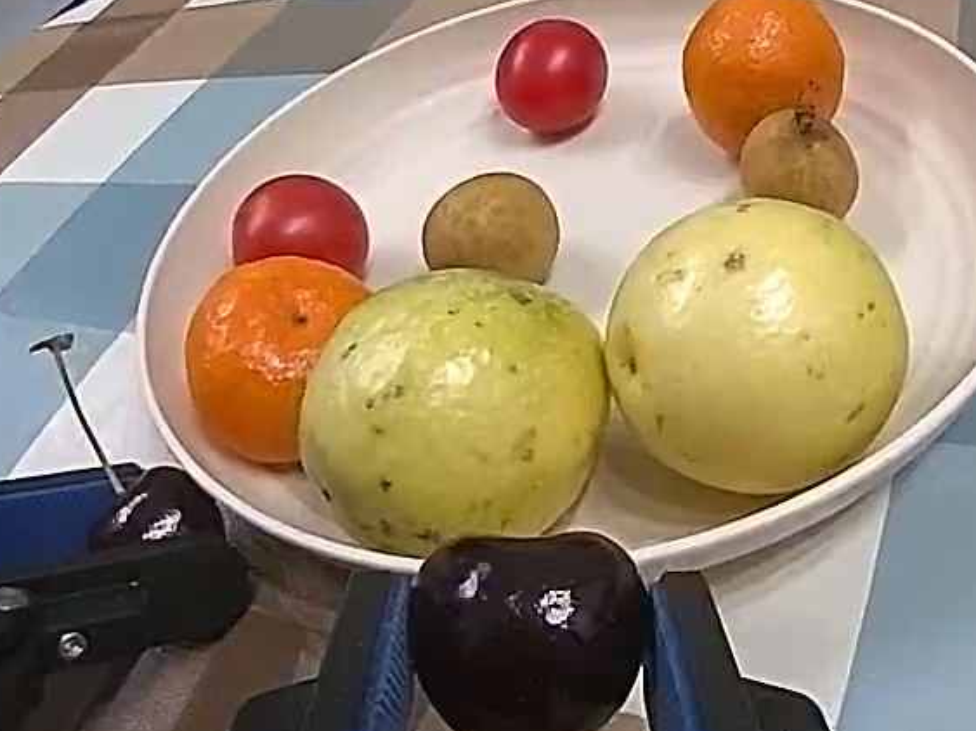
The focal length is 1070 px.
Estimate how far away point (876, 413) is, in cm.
18.2
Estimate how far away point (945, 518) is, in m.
0.199
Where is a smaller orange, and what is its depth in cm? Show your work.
Pixel: (257, 333)
Edge pixels: (220, 444), (300, 259)
Apparent size = sqrt((300 - 220)^2 + (444 - 259)^2) = 202 px
True size ≈ 4.5 cm
Depth = focal length * true size / apparent size = 1070 * 4.5 / 202 = 23.8 cm
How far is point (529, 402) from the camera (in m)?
0.183
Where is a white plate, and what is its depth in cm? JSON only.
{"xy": [950, 161], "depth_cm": 26.0}
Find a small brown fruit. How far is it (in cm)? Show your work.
Pixel: (796, 155)
Edge pixels: (745, 142), (856, 169)
Apparent size = sqrt((856 - 745)^2 + (169 - 142)^2) = 114 px
True size ≈ 2.8 cm
Depth = focal length * true size / apparent size = 1070 * 2.8 / 114 = 26.3 cm
